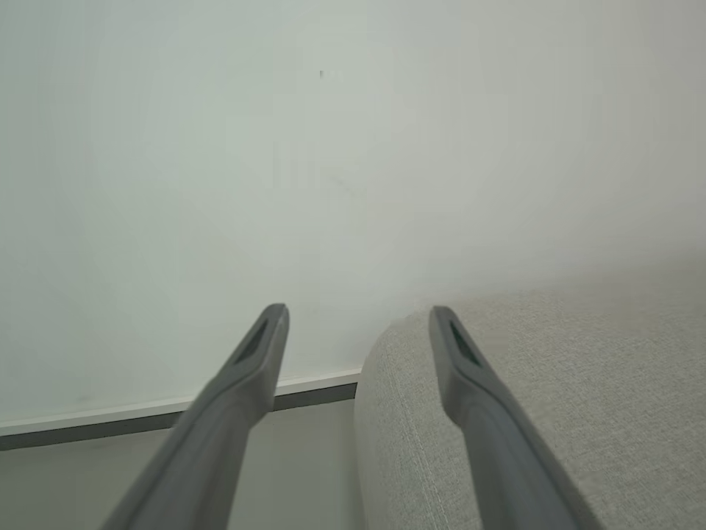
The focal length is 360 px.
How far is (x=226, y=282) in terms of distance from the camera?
603 mm

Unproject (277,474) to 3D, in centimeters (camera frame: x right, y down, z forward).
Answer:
(-13.0, 35.7, 58.9)

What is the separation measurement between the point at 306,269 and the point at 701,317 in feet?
1.638

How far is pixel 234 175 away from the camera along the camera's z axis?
1.771ft

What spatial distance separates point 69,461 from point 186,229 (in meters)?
0.511

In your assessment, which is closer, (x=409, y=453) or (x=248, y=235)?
(x=409, y=453)

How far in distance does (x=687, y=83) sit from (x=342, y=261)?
617 millimetres

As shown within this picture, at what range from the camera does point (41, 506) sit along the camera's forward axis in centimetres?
56.5

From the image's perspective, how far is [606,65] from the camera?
527 millimetres

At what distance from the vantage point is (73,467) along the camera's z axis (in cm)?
63.4

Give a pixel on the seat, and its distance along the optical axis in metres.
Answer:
(632, 404), 0.221 metres

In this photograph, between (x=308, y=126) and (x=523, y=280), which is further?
(x=523, y=280)

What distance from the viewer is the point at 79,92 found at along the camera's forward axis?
1.574ft

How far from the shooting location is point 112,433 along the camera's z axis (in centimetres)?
69.2

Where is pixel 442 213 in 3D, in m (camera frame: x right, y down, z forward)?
(0.147, -0.085, 0.597)

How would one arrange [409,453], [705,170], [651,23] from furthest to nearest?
[705,170] > [651,23] > [409,453]

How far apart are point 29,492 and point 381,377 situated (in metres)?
0.703

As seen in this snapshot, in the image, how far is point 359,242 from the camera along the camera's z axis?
0.602 m
